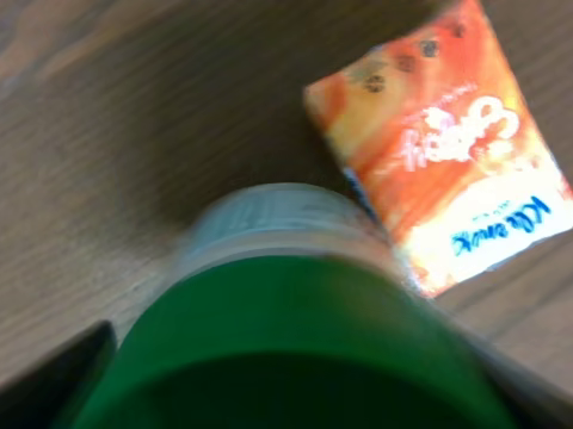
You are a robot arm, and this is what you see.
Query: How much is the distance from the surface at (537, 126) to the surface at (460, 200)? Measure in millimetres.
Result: 50 millimetres
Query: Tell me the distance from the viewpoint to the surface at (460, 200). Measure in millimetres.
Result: 121 millimetres
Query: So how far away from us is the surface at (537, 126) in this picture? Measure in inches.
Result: 5.6 inches
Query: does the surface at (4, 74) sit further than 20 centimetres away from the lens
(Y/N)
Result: N
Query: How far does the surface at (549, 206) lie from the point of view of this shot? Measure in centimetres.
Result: 12.3 centimetres
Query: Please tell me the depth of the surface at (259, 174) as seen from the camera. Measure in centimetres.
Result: 13.8 centimetres
